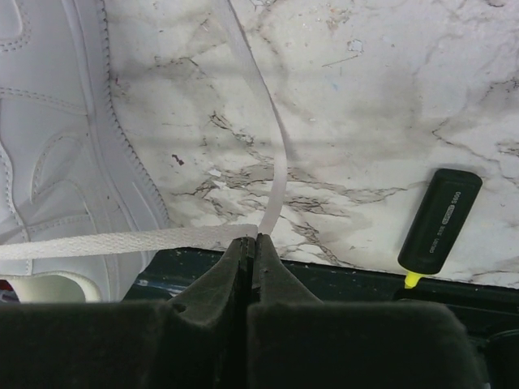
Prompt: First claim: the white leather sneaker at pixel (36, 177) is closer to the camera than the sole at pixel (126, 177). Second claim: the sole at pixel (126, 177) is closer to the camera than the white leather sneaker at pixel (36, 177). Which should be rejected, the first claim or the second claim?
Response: The second claim.

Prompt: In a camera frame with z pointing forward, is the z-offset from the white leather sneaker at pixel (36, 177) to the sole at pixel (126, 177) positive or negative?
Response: Positive.

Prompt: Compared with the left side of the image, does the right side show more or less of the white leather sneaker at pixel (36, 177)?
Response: Less.

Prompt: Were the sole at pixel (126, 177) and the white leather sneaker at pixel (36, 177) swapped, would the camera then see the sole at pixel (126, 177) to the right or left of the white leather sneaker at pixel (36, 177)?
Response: Left.

